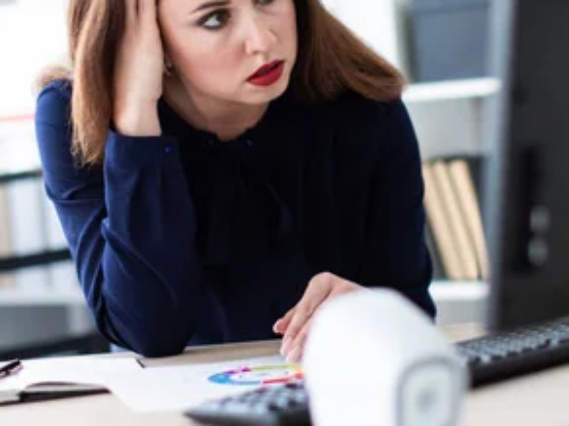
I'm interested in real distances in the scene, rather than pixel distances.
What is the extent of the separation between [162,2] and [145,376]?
1.67 feet

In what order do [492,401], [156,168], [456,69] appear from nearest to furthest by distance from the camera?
[492,401]
[156,168]
[456,69]

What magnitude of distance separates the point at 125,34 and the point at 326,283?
45 centimetres

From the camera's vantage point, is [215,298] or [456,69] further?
[456,69]

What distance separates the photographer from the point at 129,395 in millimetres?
1133

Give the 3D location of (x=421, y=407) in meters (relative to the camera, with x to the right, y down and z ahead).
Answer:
(0.09, 0.12, 0.81)

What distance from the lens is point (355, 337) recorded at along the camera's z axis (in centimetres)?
82

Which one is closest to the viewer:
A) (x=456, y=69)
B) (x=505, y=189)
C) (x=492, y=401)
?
(x=505, y=189)

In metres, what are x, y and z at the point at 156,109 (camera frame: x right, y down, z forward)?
(-0.16, -0.13, 1.58)

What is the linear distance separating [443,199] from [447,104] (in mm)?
246

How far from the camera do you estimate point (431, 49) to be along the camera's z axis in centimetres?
251

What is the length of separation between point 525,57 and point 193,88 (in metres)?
0.94

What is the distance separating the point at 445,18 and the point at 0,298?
1332mm

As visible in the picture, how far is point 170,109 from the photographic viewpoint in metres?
1.66

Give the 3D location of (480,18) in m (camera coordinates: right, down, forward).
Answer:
(0.37, -0.37, 2.43)

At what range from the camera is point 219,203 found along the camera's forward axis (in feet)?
5.18

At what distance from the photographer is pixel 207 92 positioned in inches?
62.0

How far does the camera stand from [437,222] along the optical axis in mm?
2489

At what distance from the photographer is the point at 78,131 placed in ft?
5.03

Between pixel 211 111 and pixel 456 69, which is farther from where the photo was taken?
pixel 456 69

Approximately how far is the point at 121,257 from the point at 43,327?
1784mm

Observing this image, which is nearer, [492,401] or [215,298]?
[492,401]

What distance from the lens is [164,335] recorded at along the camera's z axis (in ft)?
4.63
